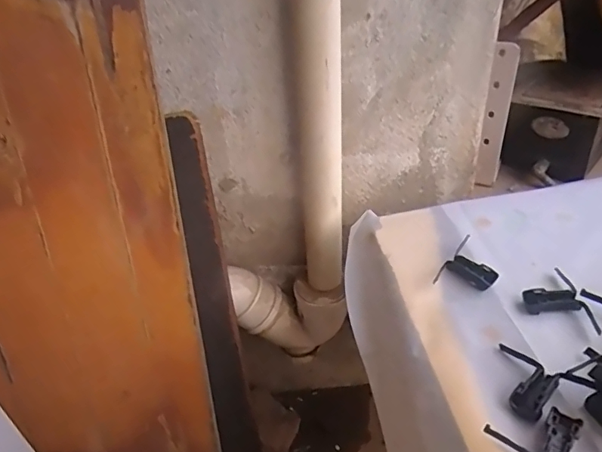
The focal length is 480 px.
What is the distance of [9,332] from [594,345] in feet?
2.129

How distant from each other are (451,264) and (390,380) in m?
0.135

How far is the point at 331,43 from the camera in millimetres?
485

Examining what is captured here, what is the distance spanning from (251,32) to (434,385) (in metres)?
0.397

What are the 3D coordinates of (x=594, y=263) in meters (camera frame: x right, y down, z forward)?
(0.296, 0.038, 0.493)

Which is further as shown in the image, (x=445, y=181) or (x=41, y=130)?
(x=445, y=181)

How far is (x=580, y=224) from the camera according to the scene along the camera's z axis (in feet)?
1.763

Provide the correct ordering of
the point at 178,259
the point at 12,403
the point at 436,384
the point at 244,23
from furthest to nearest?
1. the point at 12,403
2. the point at 178,259
3. the point at 244,23
4. the point at 436,384

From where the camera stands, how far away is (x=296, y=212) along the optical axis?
66.6 centimetres

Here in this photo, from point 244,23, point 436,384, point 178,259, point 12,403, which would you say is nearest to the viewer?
point 436,384

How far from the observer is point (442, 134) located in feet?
2.007

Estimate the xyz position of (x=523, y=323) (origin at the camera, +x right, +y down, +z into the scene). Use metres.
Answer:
(0.197, 0.086, 0.432)

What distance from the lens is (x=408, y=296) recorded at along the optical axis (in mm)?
468

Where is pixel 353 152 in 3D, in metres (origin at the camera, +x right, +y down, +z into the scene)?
(0.066, -0.095, 0.617)

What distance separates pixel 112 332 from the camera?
0.603 m

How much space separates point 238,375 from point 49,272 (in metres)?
0.284

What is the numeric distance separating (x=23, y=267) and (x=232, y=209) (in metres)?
0.266

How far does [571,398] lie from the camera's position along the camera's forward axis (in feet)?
1.196

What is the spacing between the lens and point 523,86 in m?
0.679

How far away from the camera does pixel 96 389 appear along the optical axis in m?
0.632

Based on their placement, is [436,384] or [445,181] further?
[445,181]

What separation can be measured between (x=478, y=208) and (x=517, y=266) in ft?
0.363

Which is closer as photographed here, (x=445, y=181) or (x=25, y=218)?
(x=25, y=218)
